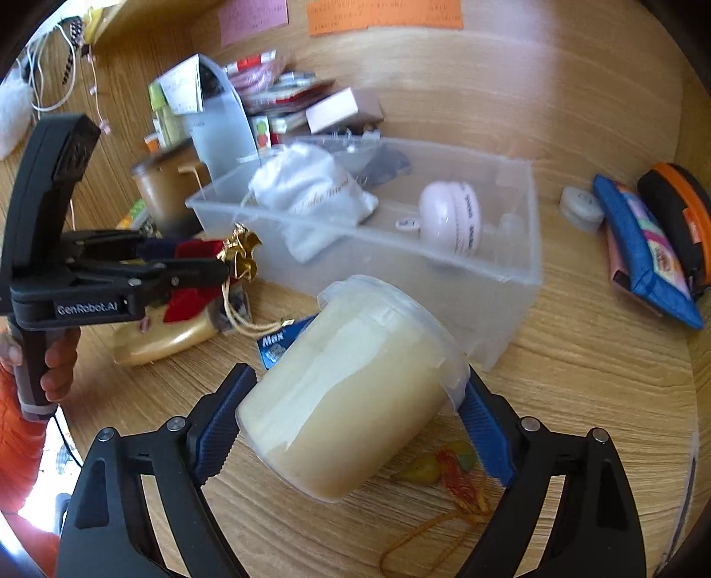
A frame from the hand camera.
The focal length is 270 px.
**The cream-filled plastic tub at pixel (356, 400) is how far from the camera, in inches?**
The depth is 2.9 in.

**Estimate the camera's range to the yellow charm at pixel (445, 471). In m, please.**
It's about 0.102 m away.

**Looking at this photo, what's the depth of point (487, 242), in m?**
0.226 m, roughly.

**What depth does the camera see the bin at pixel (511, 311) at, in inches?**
Maybe 4.3 in.

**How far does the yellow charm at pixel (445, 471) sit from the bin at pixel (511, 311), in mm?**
Approximately 80 mm.

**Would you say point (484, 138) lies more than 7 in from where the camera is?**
yes

